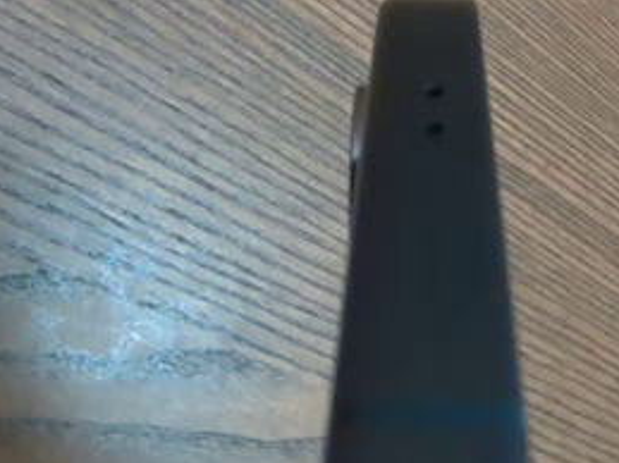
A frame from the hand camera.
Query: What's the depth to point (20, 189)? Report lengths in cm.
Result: 17.6
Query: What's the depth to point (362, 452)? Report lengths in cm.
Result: 6.1
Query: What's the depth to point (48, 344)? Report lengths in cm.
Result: 17.4
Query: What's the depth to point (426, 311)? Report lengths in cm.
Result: 7.2
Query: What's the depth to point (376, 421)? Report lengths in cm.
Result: 6.3
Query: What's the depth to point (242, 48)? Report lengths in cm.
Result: 20.8
